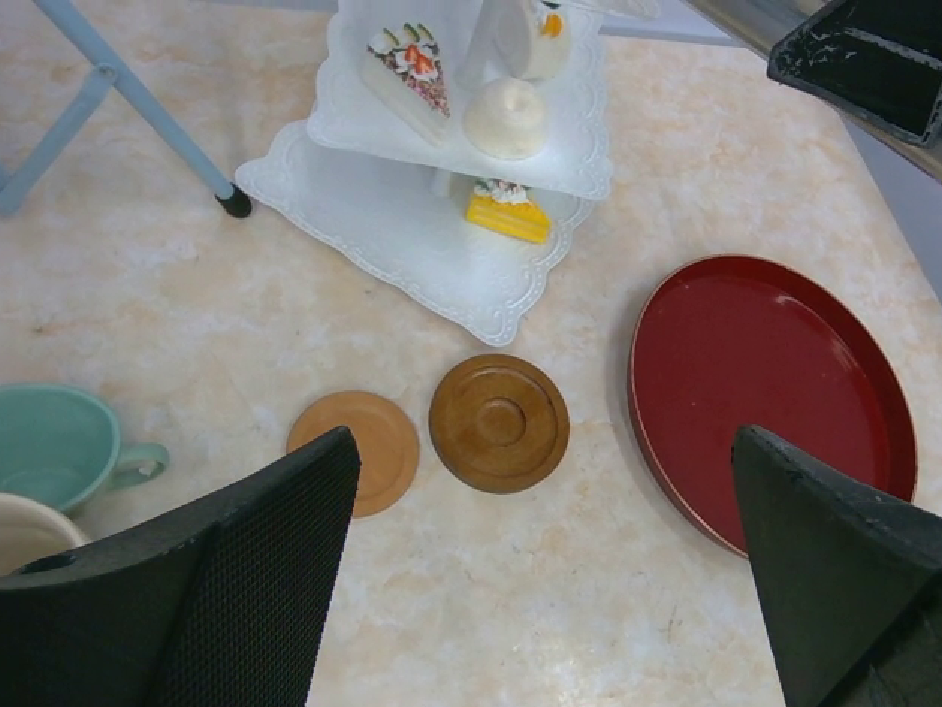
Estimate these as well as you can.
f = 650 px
The gap between the jaw tips and the brown disc at column 495, row 414 is about 352 mm.
From the hand's current position, the teal cup at column 20, row 440 is to the left.
In the gripper's forward direction, the gap from the tips to the teal cup at column 20, row 440 measures 119 mm.
